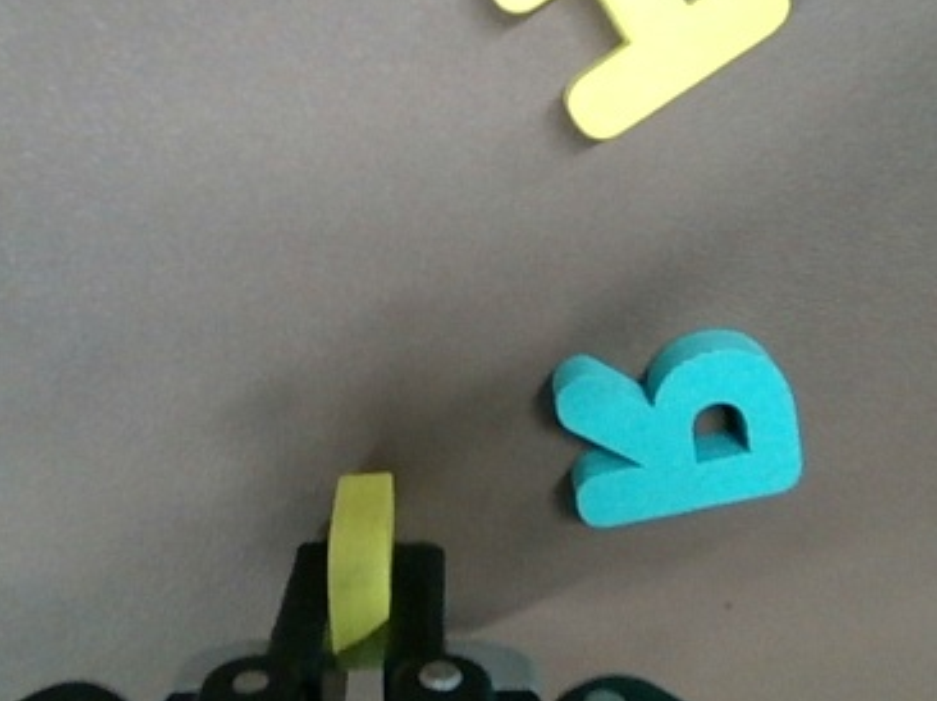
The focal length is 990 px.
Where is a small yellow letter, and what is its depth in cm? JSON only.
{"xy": [362, 551], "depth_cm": 13.8}
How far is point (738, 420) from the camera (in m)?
0.148
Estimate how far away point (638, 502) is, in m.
0.149
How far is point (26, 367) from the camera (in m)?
0.152
